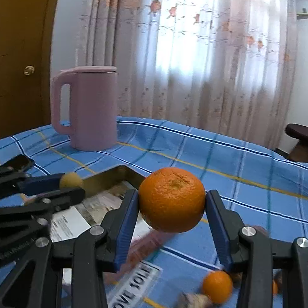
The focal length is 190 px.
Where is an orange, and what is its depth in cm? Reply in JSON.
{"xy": [172, 200], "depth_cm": 10.7}
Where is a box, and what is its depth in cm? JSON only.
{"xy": [119, 177], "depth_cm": 34.4}
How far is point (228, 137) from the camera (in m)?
0.48
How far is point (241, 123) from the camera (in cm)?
176.3
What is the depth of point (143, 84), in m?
1.12
